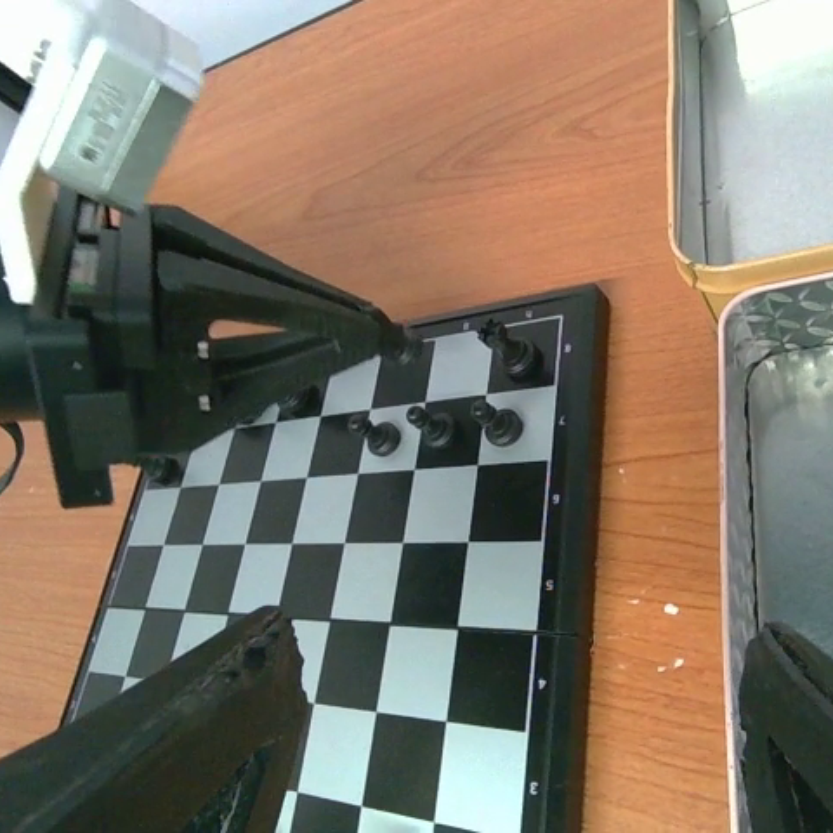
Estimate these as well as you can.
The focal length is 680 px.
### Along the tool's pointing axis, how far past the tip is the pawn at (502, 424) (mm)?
167

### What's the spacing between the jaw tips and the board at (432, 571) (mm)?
177

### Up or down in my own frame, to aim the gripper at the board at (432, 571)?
down

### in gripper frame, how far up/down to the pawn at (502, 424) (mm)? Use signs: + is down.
55

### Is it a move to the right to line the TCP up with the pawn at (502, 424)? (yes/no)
no

